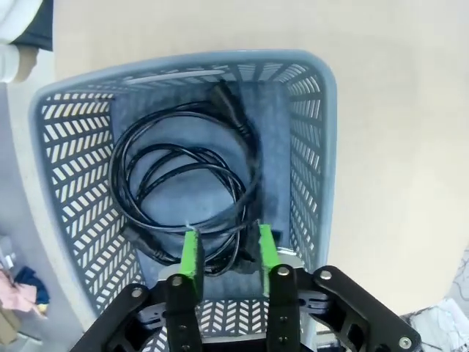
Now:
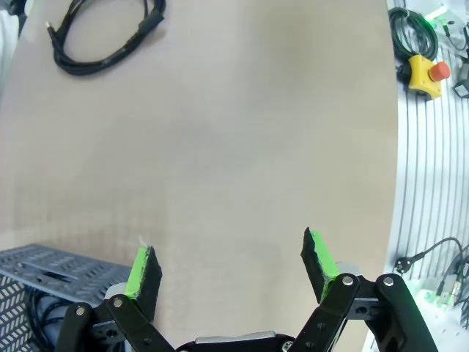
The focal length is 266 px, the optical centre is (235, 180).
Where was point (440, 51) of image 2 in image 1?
out of view
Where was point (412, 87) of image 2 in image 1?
out of view
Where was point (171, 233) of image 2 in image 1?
[305, 31]
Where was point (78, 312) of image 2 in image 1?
on the gripper
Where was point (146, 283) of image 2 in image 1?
on the gripper
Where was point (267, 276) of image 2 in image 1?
[404, 75]
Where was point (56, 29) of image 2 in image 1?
out of view
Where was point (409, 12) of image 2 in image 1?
out of view
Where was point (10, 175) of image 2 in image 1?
[82, 29]
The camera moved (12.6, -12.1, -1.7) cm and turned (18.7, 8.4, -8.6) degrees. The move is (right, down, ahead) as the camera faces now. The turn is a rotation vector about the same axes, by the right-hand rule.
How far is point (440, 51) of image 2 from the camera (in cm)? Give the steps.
In image 1: out of view, so can't triangulate
Depth ~ 47.4 cm
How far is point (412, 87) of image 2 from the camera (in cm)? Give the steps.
In image 1: out of view, so can't triangulate
Depth ~ 44.6 cm
